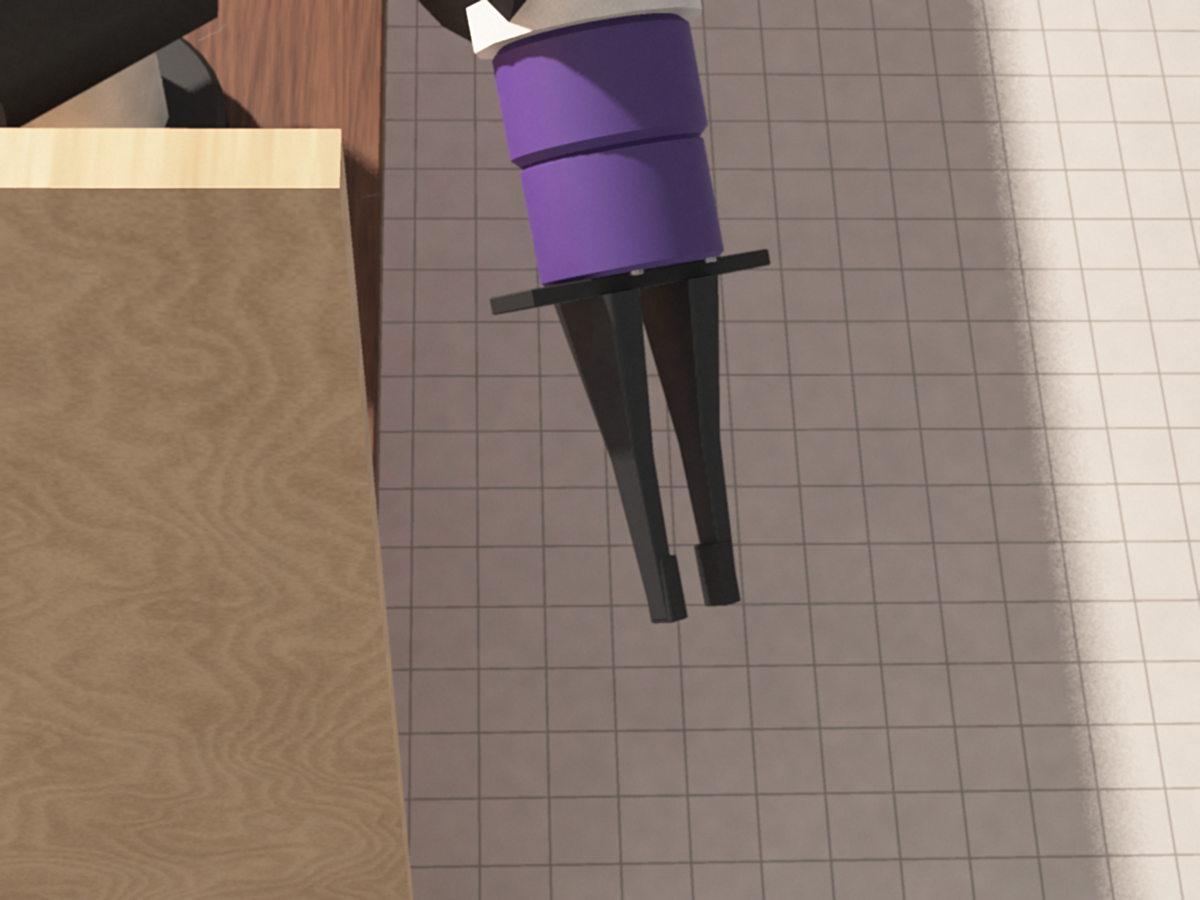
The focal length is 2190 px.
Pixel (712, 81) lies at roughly 7 feet from the camera.
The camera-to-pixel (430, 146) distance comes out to 7 feet.
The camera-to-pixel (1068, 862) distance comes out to 6 feet.
